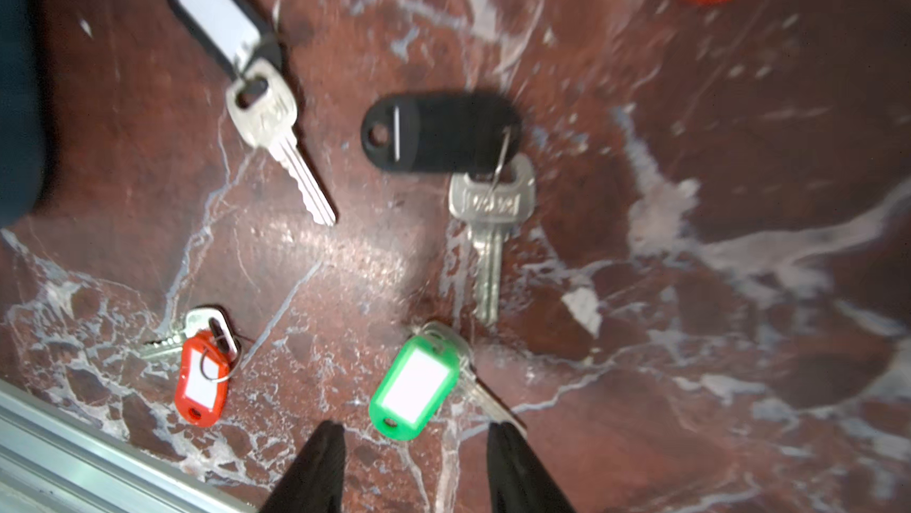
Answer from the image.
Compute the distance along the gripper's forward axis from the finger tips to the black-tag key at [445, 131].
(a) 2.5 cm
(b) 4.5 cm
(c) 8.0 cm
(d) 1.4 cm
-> b
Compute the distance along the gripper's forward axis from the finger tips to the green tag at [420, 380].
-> 2.2 cm
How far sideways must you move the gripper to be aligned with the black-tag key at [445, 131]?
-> 0.8 cm right
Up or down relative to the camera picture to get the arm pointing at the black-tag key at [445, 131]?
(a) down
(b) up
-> b
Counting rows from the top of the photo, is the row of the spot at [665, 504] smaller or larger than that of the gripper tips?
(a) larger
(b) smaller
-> a
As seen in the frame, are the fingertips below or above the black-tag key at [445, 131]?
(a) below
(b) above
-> a
